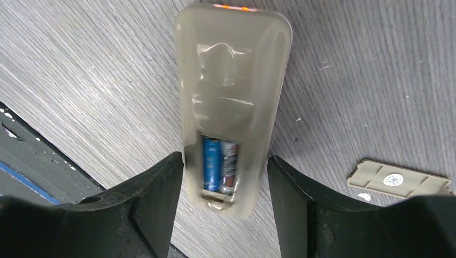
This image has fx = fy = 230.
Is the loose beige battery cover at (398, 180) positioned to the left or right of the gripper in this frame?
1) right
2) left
1
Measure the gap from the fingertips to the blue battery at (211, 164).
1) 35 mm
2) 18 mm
2
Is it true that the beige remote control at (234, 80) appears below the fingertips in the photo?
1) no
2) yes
1
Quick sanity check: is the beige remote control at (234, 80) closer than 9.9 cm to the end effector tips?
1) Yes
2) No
1
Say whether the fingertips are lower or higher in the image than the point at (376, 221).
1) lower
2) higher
2
